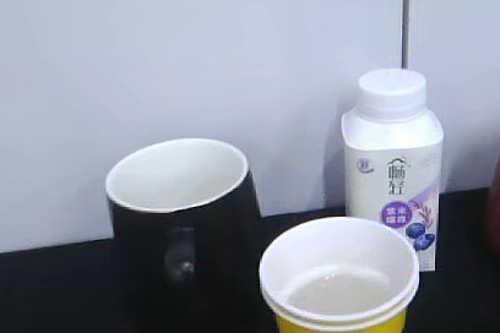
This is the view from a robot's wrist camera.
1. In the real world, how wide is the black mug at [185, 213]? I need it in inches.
Probably around 3.1 inches.
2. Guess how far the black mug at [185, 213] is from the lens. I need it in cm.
The depth is 31.4 centimeters.
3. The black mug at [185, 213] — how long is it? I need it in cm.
12.0 centimeters.
